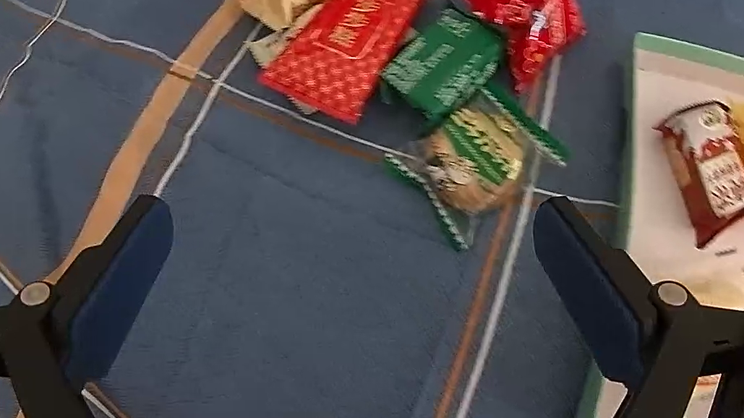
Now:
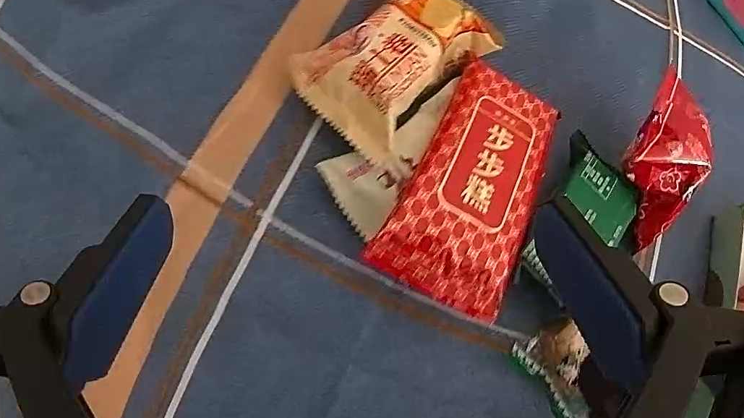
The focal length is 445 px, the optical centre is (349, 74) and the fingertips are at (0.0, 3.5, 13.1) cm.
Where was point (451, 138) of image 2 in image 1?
[329, 9]
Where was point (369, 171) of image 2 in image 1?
[279, 40]
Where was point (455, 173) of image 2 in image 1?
[326, 27]
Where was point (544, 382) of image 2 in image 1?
[423, 189]
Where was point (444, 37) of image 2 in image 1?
out of view
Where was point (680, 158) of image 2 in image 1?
out of view
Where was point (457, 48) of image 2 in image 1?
out of view
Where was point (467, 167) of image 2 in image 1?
[335, 22]
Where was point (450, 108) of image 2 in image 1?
out of view
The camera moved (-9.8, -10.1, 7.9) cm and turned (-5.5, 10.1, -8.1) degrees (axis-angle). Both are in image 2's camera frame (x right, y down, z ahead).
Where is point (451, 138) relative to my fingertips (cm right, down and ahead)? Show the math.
In image 1: (329, 9)
Lens distortion: small
Corrected for the turn = (329, 9) rotated by (5.5, -10.1, 8.1) degrees = (261, -45)
Disparity in x = 261 - 451 = -190 px
Pixels from centre = 261 - 349 = -88 px
Depth = (focal length * move right - pixels from centre * move ahead) / disparity = (445 * (-9.8) - (-88) * 7.9) / (-190) = (-4361 - (-695.2)) / (-190) = -3665.8 / (-190) = 19.3 cm
Right of the camera = (x - centre x) * depth / focal length = (451 - 349) * 19.3 / 445 = 4.4 cm
Down from the camera = (y - centre y) * depth / focal length = (138 - 74) * 19.3 / 445 = 2.8 cm
Offset = (right, down, depth) - fingertips = (4.4, 2.8, 19.3) - (0.0, 3.5, 13.1) = (4.4, -0.7, 6.2) cm
Would closing now pinch that exact spot? no
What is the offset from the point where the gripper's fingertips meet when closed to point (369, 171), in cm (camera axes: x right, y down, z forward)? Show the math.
In image 1: (279, 40)
Lens distortion: small
Corrected for the turn = (279, 40) rotated by (5.5, -10.1, 8.1) degrees = (203, -22)
Disparity in y = -22 - 171 = -193 px
Pixels from centre = -22 - 74 = -96 px
Depth = (focal length * move down - pixels from centre * move ahead) / disparity = (445 * (-10.1) - (-96) * 7.9) / (-193) = (-4494.5 - (-758.4)) / (-193) = -3736.1 / (-193) = 19.4 cm
Right of the camera = (x - centre x) * depth / focal length = (369 - 349) * 19.4 / 445 = 0.9 cm
Down from the camera = (y - centre y) * depth / focal length = (171 - 74) * 19.4 / 445 = 4.2 cm
Offset = (right, down, depth) - fingertips = (0.9, 4.2, 19.4) - (0.0, 3.5, 13.1) = (0.9, 0.7, 6.3) cm
Would closing now pinch that exact spot? no
